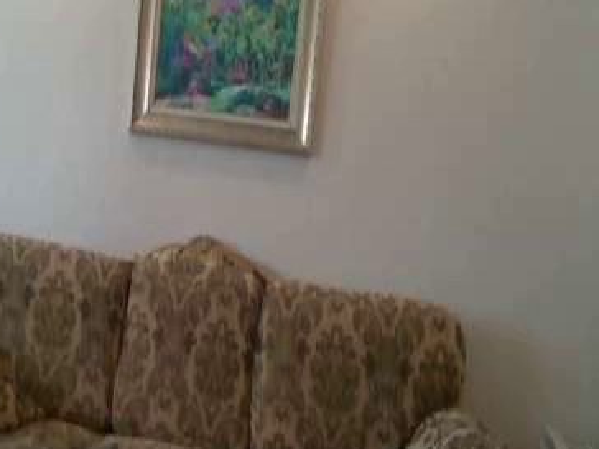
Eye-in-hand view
Question: the depth at the point at (114, 296)? (in metres) No need to be exact. Reply in plain English.
Answer: Close to 2.0 meters.

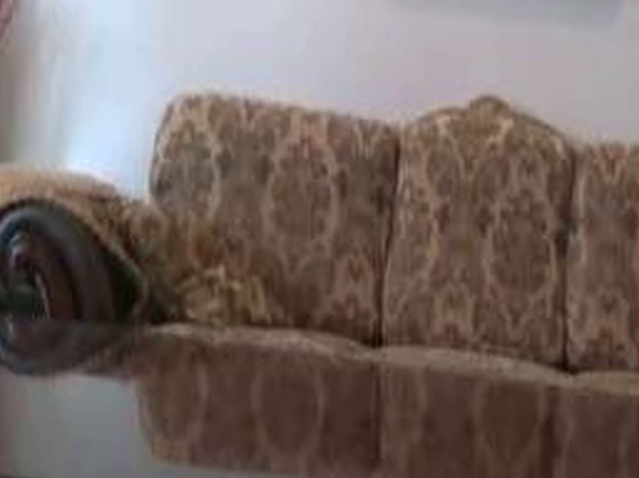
Question: the depth at the point at (413, 409)? (in metres) No need to be exact. Reply in plain English.
Answer: Close to 1.0 meters.

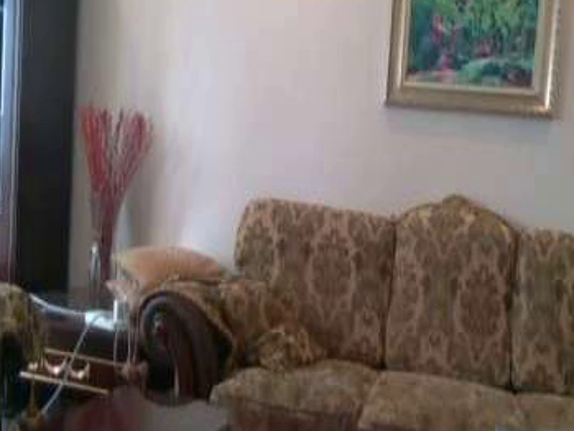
Question: the depth at the point at (249, 129)? (in metres) No need to be exact. Reply in plain English.
Answer: Close to 2.9 meters.

